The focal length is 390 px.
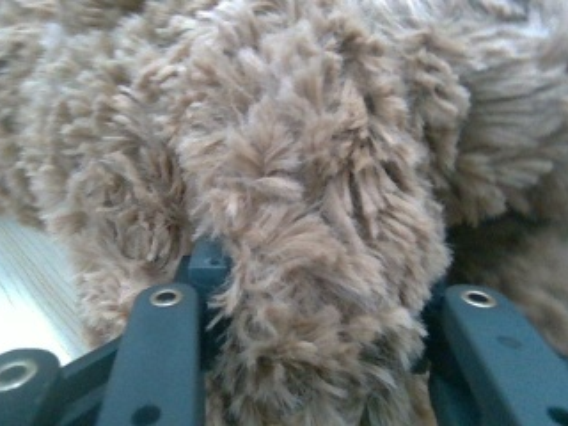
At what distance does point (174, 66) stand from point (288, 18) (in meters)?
0.027

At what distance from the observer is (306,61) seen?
7.6 cm

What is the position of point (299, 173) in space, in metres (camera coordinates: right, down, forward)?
(0.003, -0.008, 0.075)

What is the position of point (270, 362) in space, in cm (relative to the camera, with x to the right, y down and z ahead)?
(-0.3, 2.8, 7.3)

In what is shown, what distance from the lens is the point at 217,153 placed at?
3.07 inches

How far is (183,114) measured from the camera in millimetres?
83

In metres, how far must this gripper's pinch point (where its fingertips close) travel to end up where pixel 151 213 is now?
0.041

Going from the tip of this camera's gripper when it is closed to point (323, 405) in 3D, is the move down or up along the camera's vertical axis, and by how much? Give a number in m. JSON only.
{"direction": "down", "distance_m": 0.030}

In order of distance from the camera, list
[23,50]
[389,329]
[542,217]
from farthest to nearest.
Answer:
[23,50] > [542,217] > [389,329]

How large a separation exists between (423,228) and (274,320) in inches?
1.27

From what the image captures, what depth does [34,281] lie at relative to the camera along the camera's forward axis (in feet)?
0.587

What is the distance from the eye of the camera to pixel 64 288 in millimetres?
174

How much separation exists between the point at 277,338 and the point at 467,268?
54 millimetres

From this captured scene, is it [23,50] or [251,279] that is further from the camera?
[23,50]

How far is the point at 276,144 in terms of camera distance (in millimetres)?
75

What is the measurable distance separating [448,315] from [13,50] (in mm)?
155

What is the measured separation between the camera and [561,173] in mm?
84

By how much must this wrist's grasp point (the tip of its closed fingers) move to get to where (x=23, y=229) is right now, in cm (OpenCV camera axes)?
(-14.9, 0.3, 9.6)

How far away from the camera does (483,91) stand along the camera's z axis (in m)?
0.081

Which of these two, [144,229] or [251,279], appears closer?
[251,279]

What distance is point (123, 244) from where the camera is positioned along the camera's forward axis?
0.097m

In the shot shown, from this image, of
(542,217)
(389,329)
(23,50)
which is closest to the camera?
(389,329)

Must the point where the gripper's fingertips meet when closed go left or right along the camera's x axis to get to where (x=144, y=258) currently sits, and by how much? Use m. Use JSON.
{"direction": "left", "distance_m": 0.038}

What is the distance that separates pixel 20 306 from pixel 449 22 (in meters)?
0.195

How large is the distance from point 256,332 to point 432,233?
1.48 inches

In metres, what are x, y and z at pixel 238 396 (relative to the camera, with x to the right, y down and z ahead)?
(-0.009, 0.036, 0.075)

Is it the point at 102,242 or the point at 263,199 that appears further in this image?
the point at 102,242
